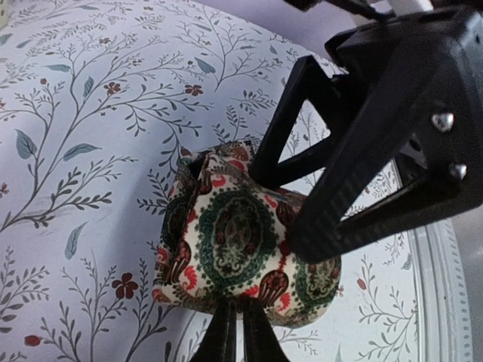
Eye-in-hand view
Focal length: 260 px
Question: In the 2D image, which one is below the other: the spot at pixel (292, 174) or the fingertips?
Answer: The fingertips

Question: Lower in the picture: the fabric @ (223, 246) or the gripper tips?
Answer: The gripper tips

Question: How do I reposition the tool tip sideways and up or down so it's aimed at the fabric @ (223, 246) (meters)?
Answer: 0.006 metres left; 0.027 metres up

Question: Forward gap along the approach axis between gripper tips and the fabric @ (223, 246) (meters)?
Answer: Approx. 0.007 metres

